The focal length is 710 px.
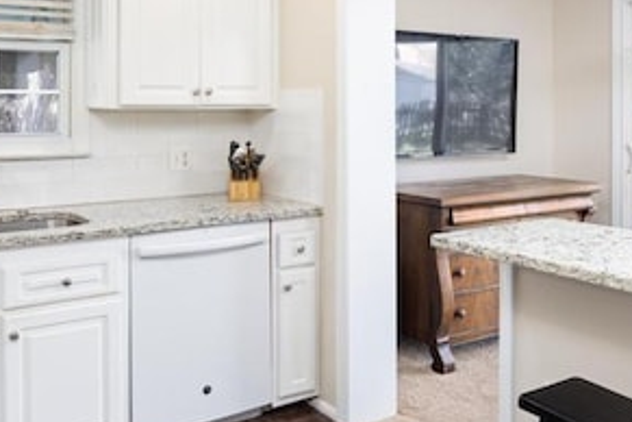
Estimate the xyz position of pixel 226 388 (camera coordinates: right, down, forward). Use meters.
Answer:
(-0.39, 0.75, 3.21)

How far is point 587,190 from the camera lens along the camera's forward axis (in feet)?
14.9

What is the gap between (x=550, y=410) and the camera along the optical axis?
1.90 m

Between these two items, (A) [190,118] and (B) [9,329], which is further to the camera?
(A) [190,118]

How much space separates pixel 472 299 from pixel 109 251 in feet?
7.16

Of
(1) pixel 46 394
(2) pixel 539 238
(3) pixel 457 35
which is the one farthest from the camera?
(3) pixel 457 35

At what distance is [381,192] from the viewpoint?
10.9 feet

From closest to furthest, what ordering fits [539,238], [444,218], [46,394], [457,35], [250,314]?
[539,238]
[46,394]
[250,314]
[444,218]
[457,35]

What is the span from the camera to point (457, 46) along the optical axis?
4703mm

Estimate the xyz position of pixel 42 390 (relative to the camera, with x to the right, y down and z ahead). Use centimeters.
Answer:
(-102, 66, 273)

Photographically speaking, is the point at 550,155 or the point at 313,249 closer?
the point at 313,249

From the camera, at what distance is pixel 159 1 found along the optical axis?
3.15m

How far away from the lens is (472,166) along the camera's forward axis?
495 cm

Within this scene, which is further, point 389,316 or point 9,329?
point 389,316

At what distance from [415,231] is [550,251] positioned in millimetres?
2037

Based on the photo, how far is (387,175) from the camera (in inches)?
130

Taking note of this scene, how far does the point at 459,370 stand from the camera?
4.02 m

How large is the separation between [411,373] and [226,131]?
5.31ft

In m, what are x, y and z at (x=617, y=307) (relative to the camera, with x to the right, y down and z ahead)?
(0.85, 0.26, 2.12)

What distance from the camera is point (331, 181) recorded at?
10.8ft

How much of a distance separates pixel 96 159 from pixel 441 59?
2385 mm

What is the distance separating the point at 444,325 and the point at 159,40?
6.96 ft

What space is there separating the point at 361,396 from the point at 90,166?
5.39 feet
